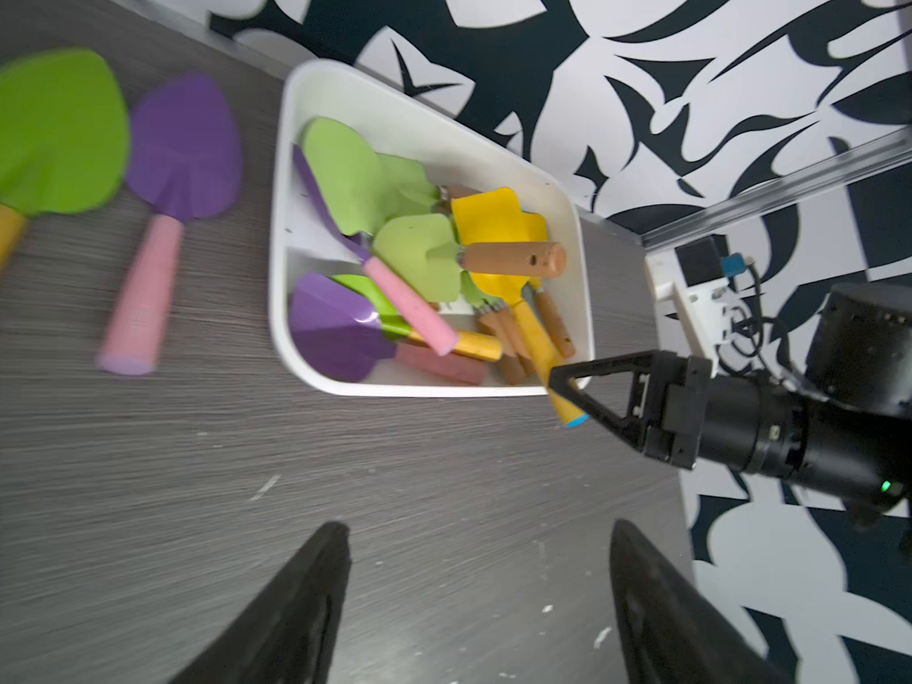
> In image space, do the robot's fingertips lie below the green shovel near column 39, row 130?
Yes.
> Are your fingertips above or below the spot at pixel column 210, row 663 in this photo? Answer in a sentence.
In the photo, the fingertips are above the spot at pixel column 210, row 663.
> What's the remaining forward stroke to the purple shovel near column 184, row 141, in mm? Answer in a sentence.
For the fingertips to be even with the purple shovel near column 184, row 141, the arm must advance 248 mm.
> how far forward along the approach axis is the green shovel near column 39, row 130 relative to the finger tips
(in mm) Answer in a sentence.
Moving straight along its axis, the tool tip reaches the level of the green shovel near column 39, row 130 after 200 mm.
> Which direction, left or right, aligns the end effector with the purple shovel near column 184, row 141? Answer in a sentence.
The lateral correction needed for the purple shovel near column 184, row 141 is to the left.
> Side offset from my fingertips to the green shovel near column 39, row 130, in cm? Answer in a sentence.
The left/right displacement of the green shovel near column 39, row 130 relative to the tool tip is 26.6 cm left.
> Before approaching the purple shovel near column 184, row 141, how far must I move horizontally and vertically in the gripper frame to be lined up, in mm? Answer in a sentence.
To center the purple shovel near column 184, row 141 on the tool axis, the gripper moves 211 mm left and 77 mm up.
